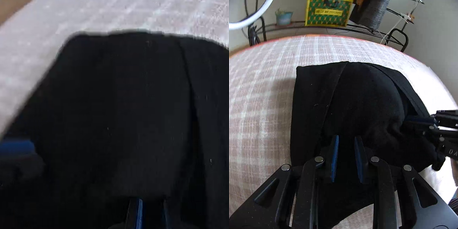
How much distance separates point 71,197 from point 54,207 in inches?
0.60

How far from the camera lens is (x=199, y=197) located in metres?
0.104

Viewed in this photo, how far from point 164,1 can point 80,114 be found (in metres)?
0.233

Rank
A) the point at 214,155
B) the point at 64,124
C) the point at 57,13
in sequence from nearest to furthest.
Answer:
the point at 214,155 → the point at 64,124 → the point at 57,13

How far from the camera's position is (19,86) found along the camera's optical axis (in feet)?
1.020

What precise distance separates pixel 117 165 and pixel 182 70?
6.8cm

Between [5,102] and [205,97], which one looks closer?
[205,97]

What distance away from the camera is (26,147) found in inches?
6.18

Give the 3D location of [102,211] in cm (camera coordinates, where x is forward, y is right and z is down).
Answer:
(12.5, -0.8, 5.3)

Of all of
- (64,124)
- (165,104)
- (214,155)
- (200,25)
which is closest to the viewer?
(214,155)

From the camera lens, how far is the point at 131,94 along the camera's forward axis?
0.142 meters

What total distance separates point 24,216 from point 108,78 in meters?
0.111

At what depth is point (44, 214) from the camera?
0.469ft

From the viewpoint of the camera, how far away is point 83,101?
0.538 ft

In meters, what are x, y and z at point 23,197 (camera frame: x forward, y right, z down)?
(0.155, -0.066, 0.056)

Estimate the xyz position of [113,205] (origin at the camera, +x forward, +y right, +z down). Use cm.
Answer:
(12.1, -0.1, 4.7)

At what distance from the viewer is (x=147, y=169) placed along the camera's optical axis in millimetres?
120

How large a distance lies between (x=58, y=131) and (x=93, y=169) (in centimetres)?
4.3

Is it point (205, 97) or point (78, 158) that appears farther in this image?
point (78, 158)

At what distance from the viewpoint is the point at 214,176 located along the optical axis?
0.103m

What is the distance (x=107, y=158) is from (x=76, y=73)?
0.081 m

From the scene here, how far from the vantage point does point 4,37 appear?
1.539 feet

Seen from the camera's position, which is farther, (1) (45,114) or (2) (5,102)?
(2) (5,102)
